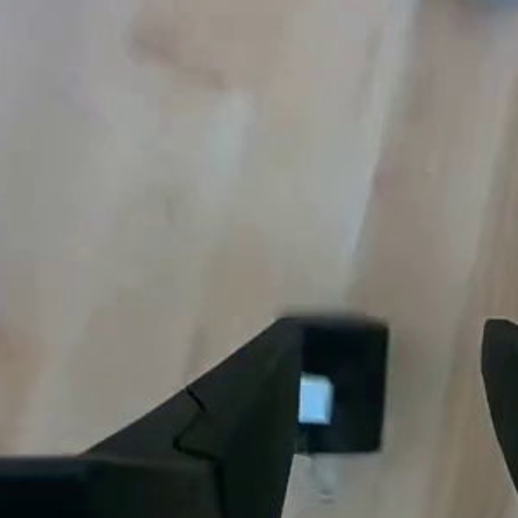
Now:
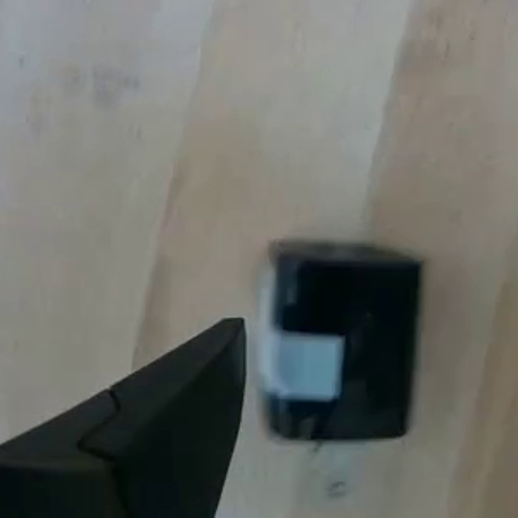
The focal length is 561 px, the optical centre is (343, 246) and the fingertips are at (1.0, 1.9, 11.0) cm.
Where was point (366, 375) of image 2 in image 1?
[347, 405]
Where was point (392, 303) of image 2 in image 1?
[364, 354]
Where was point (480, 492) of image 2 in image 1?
[443, 505]
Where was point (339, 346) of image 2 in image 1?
[327, 384]
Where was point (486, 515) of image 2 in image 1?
out of view
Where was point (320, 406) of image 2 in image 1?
[313, 427]
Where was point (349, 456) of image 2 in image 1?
[337, 471]
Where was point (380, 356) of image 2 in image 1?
[356, 387]
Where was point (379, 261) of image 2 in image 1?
[357, 327]
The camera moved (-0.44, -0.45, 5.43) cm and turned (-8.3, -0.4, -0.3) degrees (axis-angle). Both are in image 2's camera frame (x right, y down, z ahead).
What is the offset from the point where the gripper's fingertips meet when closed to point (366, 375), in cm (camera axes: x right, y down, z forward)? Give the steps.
In image 1: (347, 405)
Lens distortion: small
Corrected for the turn = (347, 405) rotated by (8.3, 0.4, 0.3) degrees = (350, 320)
Parallax in y = 320 - 375 = -55 px
Pixels from centre = 320 - 246 = 74 px
Depth = (focal length * move down - pixels from centre * move ahead) / parallax = (561 * (-0.45) - 74 * 5.43) / (-55) = (-252.45 - 401.82) / (-55) = -654.27 / (-55) = 11.9 cm
Right of the camera = (x - centre x) * depth / focal length = (366 - 343) * 11.9 / 561 = 0.5 cm
Down from the camera = (y - centre y) * depth / focal length = (375 - 246) * 11.9 / 561 = 2.7 cm
From the fingertips = (right, down, depth) - fingertips = (0.5, 2.7, 11.9) - (1.0, 1.9, 11.0) = (-0.5, 0.8, 0.9) cm
Between the fingers? maybe
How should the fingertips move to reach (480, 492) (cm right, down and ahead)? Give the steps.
In image 1: (443, 505)
Lens distortion: small
Corrected for the turn = (443, 505) rotated by (8.3, 0.4, 0.3) degrees = (441, 413)
Parallax in y = 413 - 492 = -79 px
Pixels from centre = 413 - 246 = 167 px
Depth = (focal length * move down - pixels from centre * move ahead) / parallax = (561 * (-0.45) - 167 * 5.43) / (-79) = (-252.45 - 906.81) / (-79) = -1159.26 / (-79) = 14.7 cm
Right of the camera = (x - centre x) * depth / focal length = (480 - 343) * 14.7 / 561 = 3.6 cm
Down from the camera = (y - centre y) * depth / focal length = (492 - 246) * 14.7 / 561 = 6.4 cm
From the fingertips = (right, down, depth) - fingertips = (3.6, 6.4, 14.7) - (1.0, 1.9, 11.0) = (2.6, 4.5, 3.7) cm
Between the fingers? no
